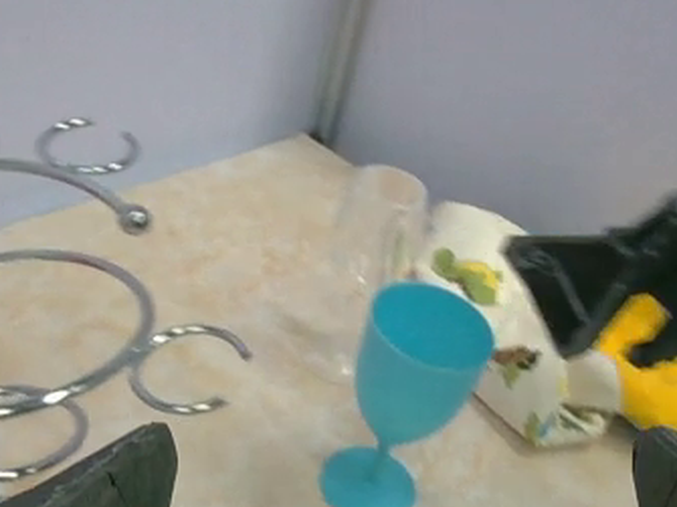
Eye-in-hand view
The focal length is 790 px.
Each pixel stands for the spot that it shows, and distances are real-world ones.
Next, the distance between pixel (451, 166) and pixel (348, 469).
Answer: About 47.9 cm.
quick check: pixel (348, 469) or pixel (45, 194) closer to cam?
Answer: Pixel (348, 469).
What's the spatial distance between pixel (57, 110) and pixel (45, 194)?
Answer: About 8.1 cm.
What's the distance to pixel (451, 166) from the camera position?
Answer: About 96.4 cm.
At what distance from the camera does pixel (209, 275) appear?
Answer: About 74.7 cm.
